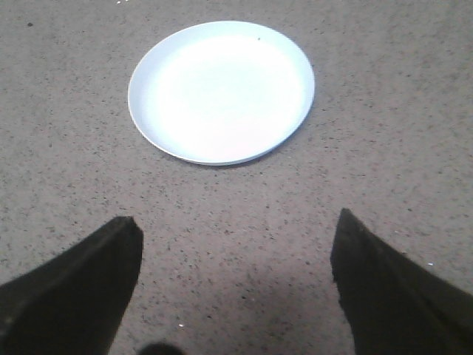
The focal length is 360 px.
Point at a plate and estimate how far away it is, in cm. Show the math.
Position in the image: (222, 90)
Opposite edges: (128, 93), (314, 93)
Size in the image = 314 - 128 = 186 px
Real size ≈ 18.3 cm
Depth = focal length · real size / size in the image = 360 · 18.3 / 186 = 35.4 cm
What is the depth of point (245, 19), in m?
0.443
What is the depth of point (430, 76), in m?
0.364
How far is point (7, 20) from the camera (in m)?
0.476
